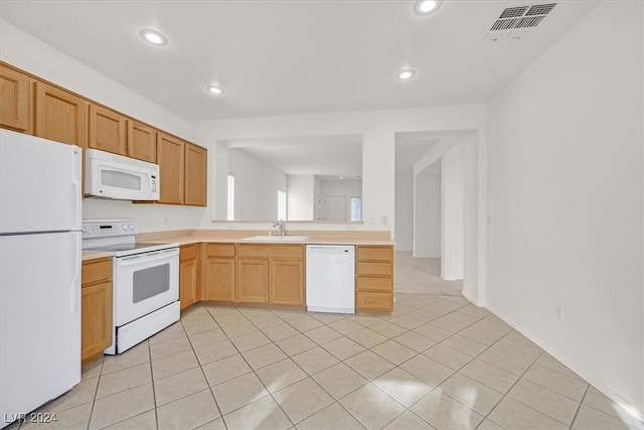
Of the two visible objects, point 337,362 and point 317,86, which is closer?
point 337,362

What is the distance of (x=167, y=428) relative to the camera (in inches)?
57.4

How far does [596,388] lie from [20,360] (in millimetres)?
3606

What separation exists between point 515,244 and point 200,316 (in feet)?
11.7

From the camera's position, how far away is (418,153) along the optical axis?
240 inches

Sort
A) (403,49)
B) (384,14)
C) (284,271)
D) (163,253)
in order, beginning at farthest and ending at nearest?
1. (284,271)
2. (163,253)
3. (403,49)
4. (384,14)

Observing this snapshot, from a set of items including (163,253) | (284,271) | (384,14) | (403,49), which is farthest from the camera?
(284,271)

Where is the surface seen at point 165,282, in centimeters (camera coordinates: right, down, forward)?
(-163, 70, 275)

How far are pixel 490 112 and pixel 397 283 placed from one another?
9.44 feet

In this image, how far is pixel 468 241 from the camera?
3740mm

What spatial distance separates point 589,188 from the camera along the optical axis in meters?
1.88

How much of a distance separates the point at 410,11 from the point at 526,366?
9.18 ft

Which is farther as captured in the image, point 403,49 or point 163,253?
point 163,253

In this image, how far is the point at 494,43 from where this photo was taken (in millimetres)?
2193

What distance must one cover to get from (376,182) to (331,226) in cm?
86

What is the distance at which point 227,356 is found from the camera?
2.20 meters

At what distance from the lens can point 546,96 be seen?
2.30 metres

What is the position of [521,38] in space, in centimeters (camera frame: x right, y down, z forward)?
(162, -142, 213)

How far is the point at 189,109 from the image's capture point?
11.7 ft

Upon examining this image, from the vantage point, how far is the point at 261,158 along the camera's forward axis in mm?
6664

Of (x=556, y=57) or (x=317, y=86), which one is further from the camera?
(x=317, y=86)

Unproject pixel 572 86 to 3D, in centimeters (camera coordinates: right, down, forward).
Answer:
(193, -99, 203)

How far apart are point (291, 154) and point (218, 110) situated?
9.27ft
